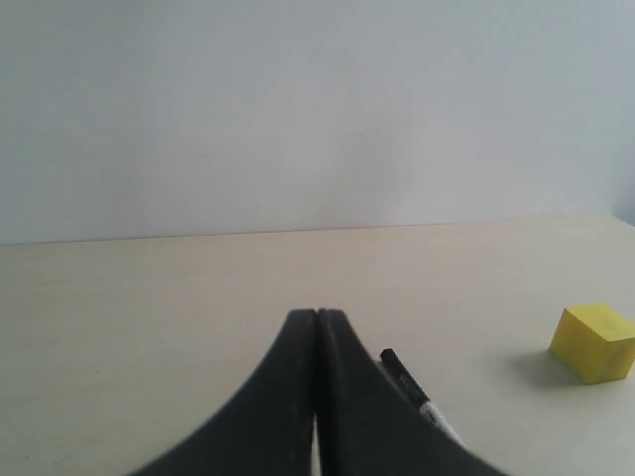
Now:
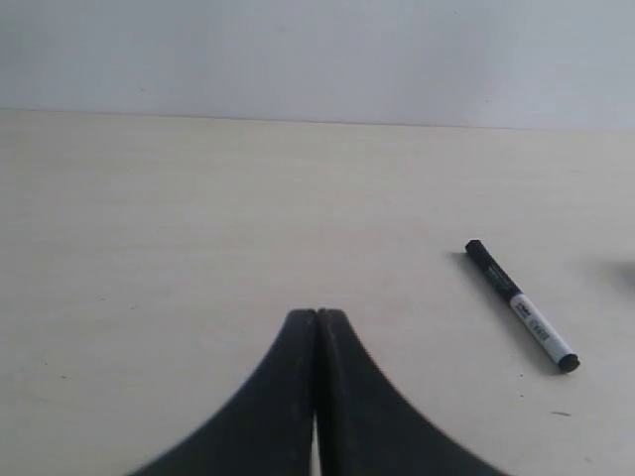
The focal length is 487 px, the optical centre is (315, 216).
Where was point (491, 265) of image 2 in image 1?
[402, 374]
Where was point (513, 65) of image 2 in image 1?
[417, 172]
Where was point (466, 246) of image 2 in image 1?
[381, 355]
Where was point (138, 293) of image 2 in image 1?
[63, 443]
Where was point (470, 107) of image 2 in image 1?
[384, 208]
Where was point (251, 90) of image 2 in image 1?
[180, 208]
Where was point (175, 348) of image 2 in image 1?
out of view
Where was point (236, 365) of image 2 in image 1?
out of view
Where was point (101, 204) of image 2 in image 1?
[27, 346]
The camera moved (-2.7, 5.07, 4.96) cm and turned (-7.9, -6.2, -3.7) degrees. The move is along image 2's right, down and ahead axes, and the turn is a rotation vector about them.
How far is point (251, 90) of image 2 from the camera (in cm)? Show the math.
In image 1: (180, 208)
Lens distortion: small
With the camera's turn undone = (180, 208) rotated by (7.9, 6.2, 3.7) degrees = (237, 134)
Parallax in y = 134 - 90 = 44 px
Pixels from centre = 134 - 216 = -82 px
Depth = (focal length · move down - pixels from centre · move ahead) / parallax = (487 · 5.07 - (-82) · 4.96) / 44 = (2469.09 - (-406.72)) / 44 = 2875.81 / 44 = 65.4 cm
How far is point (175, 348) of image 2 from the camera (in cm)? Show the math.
In image 1: out of view, so can't triangulate
Depth by eye ≈ 33.2 cm
